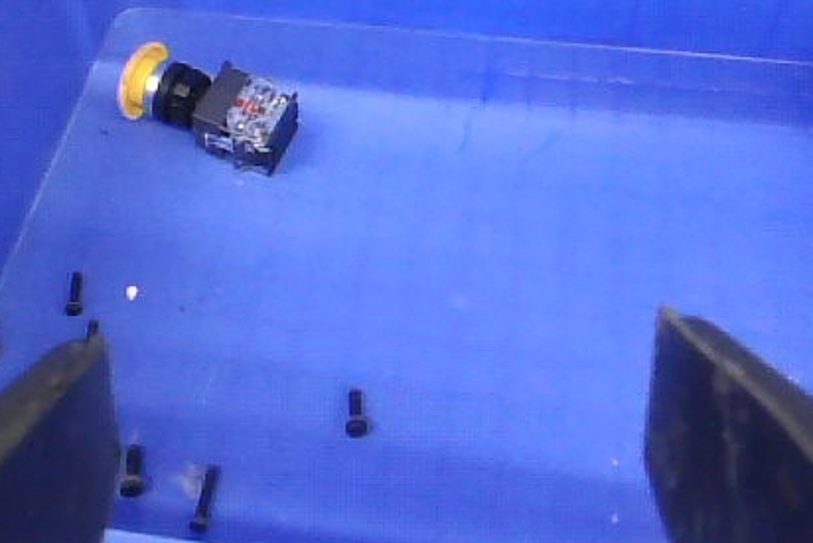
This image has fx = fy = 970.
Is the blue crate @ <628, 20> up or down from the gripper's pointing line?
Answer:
down
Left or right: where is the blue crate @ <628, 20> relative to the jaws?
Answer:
right
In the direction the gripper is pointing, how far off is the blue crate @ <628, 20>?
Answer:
approximately 36.9 cm
